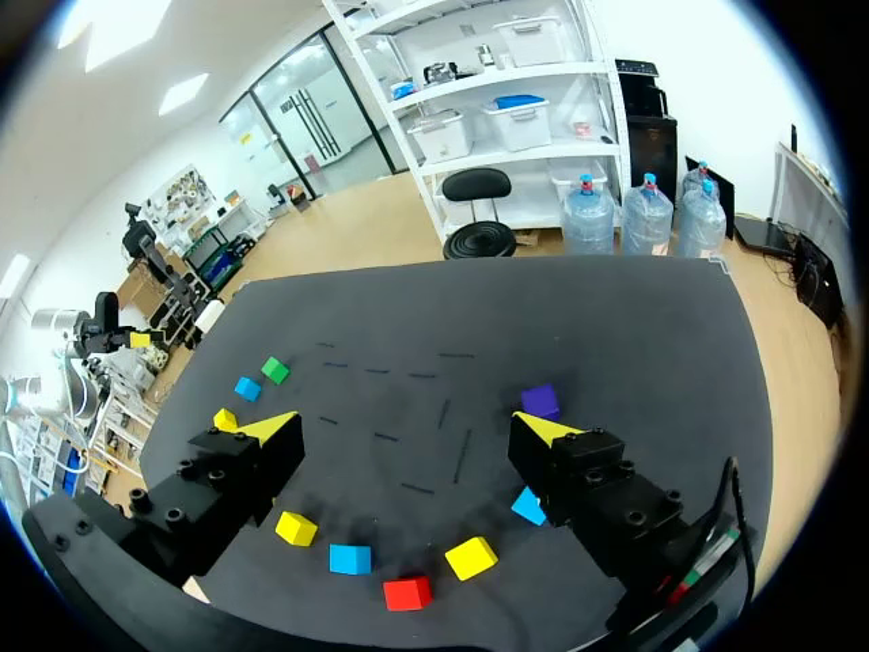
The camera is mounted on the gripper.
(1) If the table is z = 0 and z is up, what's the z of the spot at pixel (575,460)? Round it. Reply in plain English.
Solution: It's 19 centimeters up.
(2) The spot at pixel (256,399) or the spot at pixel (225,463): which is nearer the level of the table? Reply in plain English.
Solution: It's the spot at pixel (256,399).
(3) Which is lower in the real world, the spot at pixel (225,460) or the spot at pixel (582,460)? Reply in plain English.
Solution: The spot at pixel (582,460) is lower.
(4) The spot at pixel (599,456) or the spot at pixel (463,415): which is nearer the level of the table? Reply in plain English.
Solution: It's the spot at pixel (463,415).
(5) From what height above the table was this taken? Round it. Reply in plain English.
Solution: It's 27 centimeters up.
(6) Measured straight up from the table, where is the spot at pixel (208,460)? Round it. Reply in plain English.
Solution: It's 23 centimeters up.
